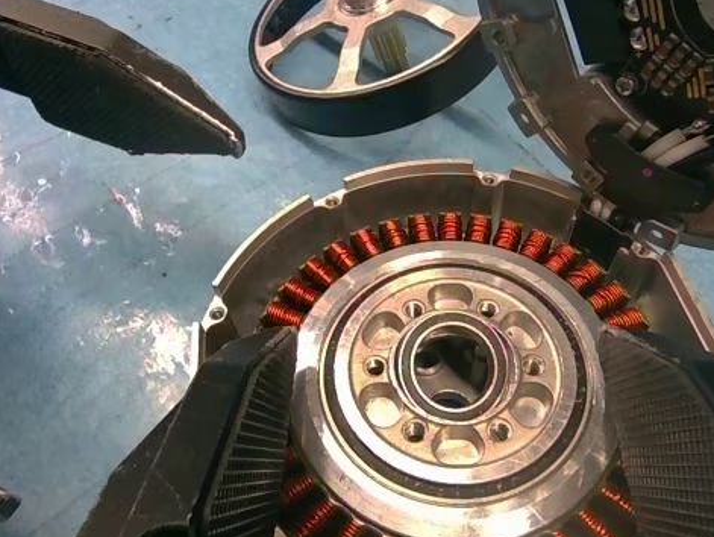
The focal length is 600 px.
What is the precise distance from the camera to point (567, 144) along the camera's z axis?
120mm

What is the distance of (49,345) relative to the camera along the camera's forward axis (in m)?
0.15

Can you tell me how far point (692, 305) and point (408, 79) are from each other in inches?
3.64

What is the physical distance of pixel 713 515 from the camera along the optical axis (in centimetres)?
6.7

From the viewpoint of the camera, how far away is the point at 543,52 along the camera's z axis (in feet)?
0.35

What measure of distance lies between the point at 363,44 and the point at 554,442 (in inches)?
4.90

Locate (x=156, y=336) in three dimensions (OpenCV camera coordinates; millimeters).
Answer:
(-50, 17, 150)

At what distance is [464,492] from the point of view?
9.5 cm

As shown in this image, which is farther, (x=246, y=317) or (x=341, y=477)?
(x=246, y=317)

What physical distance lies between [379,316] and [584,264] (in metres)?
0.04

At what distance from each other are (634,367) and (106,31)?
11.6cm

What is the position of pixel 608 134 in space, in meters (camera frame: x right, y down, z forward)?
(0.046, -0.025, 0.107)

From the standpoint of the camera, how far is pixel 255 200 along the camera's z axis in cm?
17.4

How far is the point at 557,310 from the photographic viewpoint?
115 mm

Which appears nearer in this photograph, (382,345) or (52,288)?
(382,345)

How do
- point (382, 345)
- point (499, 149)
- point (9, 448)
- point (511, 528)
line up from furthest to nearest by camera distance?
point (499, 149) → point (9, 448) → point (382, 345) → point (511, 528)

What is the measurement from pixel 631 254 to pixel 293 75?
0.441 feet

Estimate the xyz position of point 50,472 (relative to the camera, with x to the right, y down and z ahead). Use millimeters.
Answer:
(-67, 45, 131)

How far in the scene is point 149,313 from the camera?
0.15 meters

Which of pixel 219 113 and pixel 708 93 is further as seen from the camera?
pixel 219 113

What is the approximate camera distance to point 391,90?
16.3 centimetres

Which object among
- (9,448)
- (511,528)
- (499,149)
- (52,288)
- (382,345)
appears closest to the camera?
(511,528)
